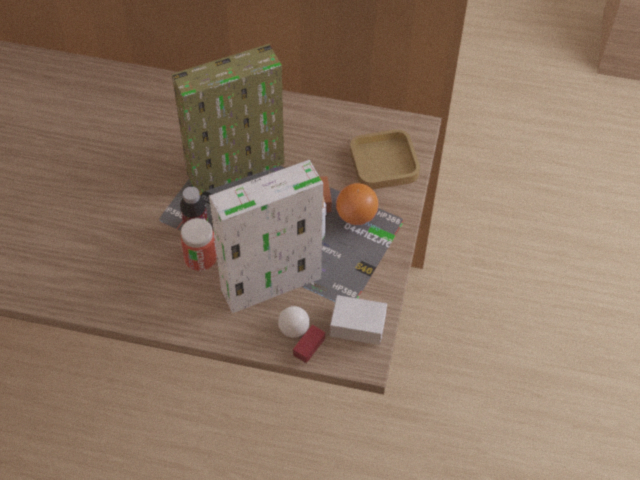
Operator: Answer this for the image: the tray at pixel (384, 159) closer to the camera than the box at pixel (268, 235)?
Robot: No
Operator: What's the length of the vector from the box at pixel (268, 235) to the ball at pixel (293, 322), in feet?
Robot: 0.6
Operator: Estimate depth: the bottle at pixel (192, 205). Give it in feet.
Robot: 6.7
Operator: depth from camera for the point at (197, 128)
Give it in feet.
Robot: 6.6
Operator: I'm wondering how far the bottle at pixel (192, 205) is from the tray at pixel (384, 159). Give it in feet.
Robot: 1.4
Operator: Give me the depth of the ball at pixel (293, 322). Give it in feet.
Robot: 6.4
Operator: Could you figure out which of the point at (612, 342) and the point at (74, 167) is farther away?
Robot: point at (612, 342)
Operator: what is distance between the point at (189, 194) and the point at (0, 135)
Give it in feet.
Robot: 1.6
